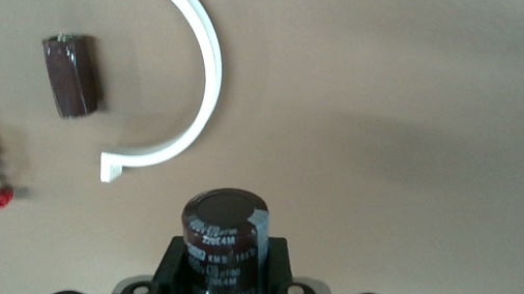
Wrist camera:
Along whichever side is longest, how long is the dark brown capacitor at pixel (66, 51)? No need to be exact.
6 centimeters

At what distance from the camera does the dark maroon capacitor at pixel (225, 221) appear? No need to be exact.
13 centimeters

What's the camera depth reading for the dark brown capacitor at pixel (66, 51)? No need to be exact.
30 centimeters

